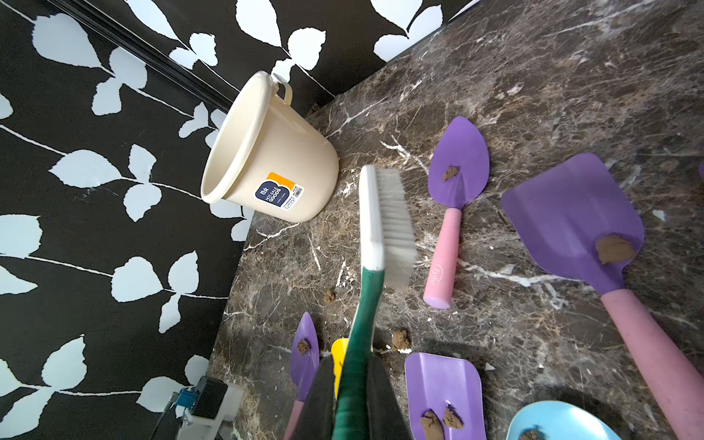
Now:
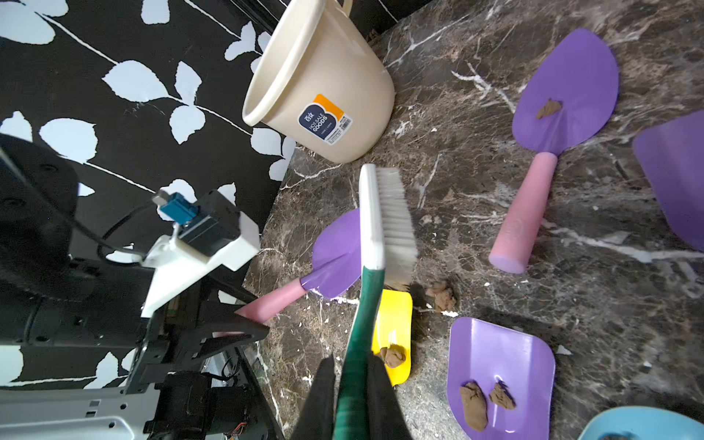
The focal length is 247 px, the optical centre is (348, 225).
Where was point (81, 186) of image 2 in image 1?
[22, 282]
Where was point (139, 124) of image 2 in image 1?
[90, 209]
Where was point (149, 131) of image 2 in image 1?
[100, 214]
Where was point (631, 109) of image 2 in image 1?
[500, 172]
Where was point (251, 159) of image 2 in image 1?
[212, 225]
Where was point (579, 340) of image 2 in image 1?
[497, 356]
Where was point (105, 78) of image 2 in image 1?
[52, 170]
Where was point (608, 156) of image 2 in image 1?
[492, 208]
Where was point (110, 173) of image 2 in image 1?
[56, 263]
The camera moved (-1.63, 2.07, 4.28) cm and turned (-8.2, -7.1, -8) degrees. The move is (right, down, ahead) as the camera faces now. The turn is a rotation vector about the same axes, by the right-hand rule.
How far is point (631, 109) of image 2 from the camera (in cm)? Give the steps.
Match in image 1: (500, 172)
Lens distortion: small
With the camera's turn undone = (500, 172) rotated by (8.2, 7.1, 8) degrees = (563, 154)
Shift in x = 563 - 631 = -68 px
Pixels from centre = 563 - 348 = 215 px
Depth = (focal length × move right - pixels from centre × move ahead) / shift = (247 × (-1.63) - 215 × 4.28) / (-68) = (-402.61 - 920.2) / (-68) = -1322.81 / (-68) = 19.5 cm
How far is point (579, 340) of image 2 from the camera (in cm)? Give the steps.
Match in image 1: (497, 356)
Lens distortion: small, but non-square pixels can throw off triangulation
Depth ≈ 17.1 cm
